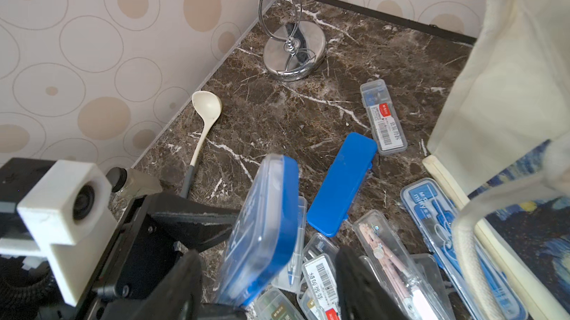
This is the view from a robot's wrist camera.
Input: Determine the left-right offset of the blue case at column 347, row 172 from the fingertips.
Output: 12.4 cm right
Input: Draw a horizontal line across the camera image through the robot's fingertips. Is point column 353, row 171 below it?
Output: no
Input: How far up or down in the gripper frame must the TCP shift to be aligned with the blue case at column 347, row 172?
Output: 14.1 cm down
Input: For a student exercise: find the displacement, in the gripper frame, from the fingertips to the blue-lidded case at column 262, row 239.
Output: 0.2 cm left, then 1.0 cm up, then 0.1 cm forward
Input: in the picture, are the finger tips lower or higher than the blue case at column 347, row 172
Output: lower
